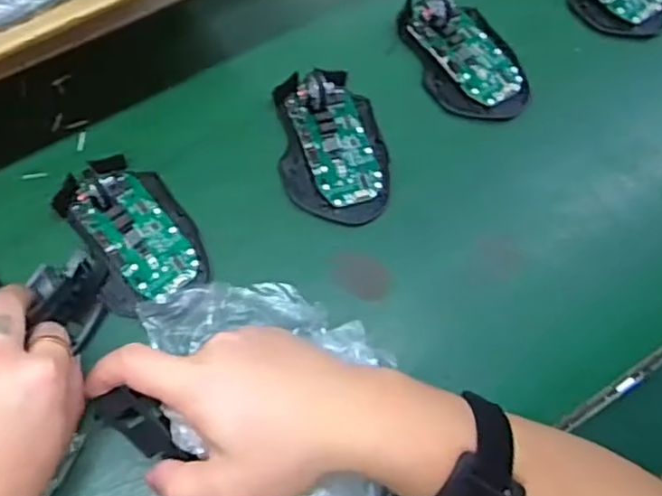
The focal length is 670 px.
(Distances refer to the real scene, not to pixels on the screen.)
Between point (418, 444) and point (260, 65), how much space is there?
0.30 m

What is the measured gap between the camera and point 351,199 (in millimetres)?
452

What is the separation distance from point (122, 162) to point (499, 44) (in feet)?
0.97

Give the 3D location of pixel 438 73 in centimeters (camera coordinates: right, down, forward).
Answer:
(7.6, -13.0, 50.3)

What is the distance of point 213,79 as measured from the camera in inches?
19.04

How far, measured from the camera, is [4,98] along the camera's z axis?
1.485 feet

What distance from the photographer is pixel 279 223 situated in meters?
0.45

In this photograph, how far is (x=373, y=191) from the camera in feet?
1.50

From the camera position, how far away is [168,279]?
415 mm

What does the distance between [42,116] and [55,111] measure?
0.033ft

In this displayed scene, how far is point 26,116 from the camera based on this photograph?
452 millimetres

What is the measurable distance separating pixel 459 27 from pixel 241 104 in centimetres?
17.7

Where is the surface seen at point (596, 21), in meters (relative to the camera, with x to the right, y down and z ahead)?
(0.205, -0.179, 0.545)

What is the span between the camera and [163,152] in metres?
0.46

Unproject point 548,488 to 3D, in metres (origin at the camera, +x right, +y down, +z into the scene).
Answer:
(0.100, 0.112, 0.330)

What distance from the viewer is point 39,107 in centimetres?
45.5

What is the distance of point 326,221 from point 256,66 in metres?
0.13

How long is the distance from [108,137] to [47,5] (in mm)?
121
